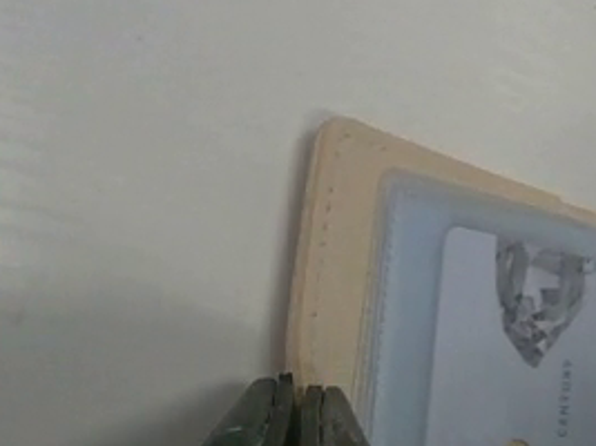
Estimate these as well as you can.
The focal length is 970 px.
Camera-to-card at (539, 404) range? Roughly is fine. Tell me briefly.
Around 18 cm.
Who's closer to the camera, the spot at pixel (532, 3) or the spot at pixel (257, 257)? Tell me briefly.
The spot at pixel (257, 257) sits closer.
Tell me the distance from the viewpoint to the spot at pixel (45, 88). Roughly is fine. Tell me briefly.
14 cm, roughly.
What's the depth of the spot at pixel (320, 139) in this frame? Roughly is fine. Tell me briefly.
16 cm from the camera.
